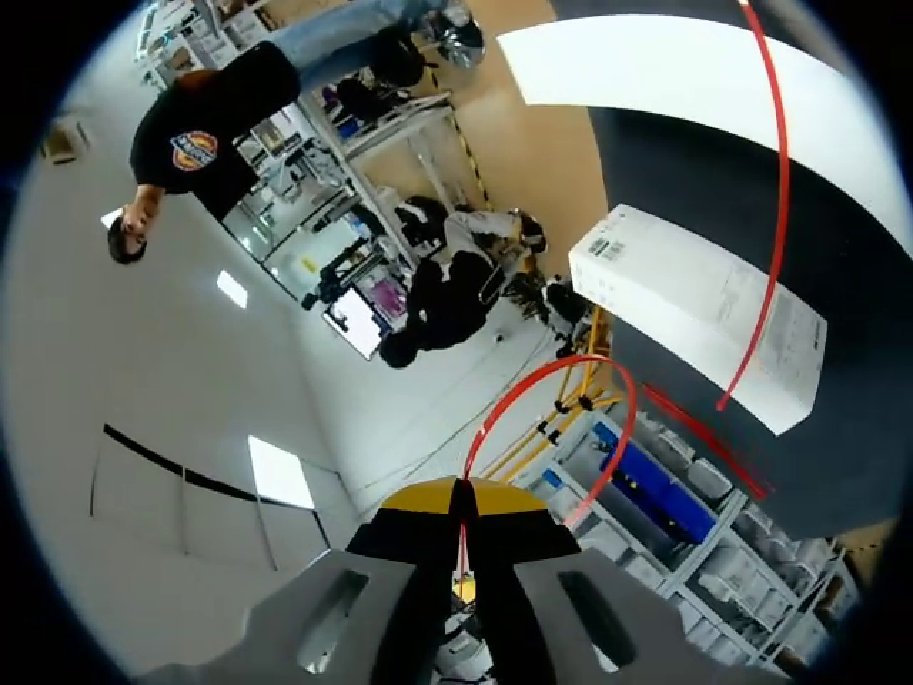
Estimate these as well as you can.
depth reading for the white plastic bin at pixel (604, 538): 128.5 cm.
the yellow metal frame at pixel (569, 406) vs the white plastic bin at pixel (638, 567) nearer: The white plastic bin.
